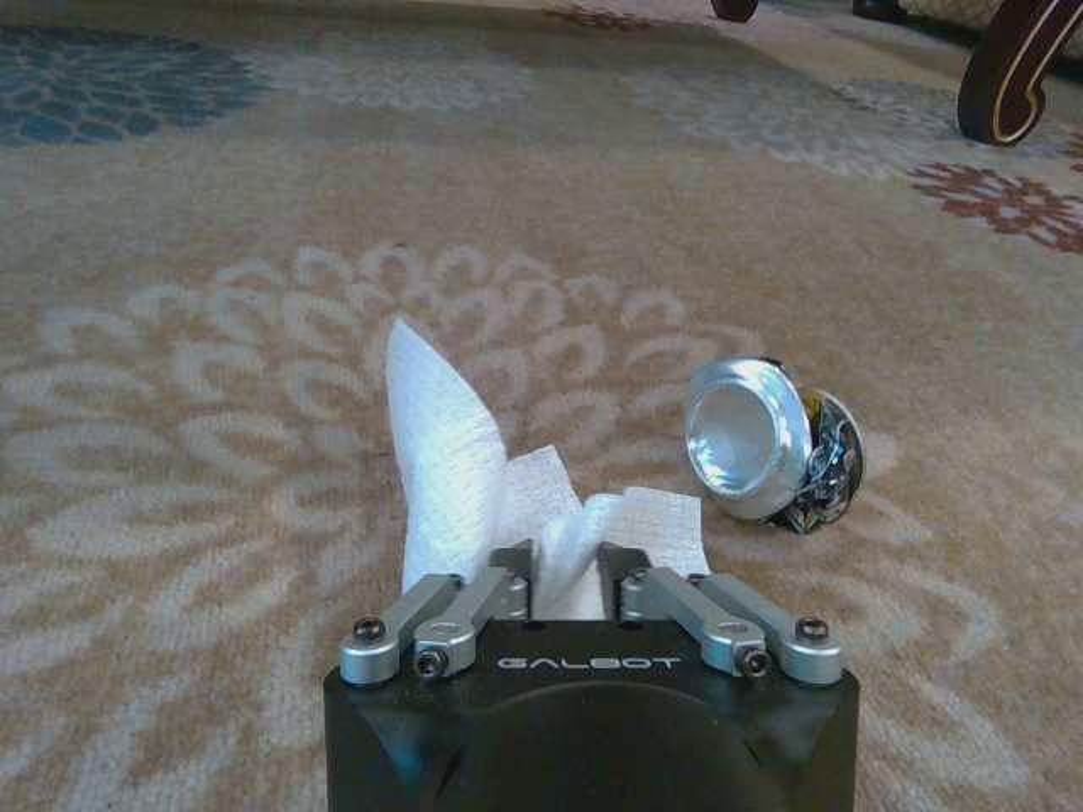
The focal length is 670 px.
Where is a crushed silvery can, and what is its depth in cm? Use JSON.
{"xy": [775, 449], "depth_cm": 25.1}
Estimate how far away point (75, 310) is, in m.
0.344
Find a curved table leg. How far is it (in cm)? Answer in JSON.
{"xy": [1002, 100], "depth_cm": 78.3}
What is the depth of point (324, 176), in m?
0.508
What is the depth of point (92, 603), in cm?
22.0
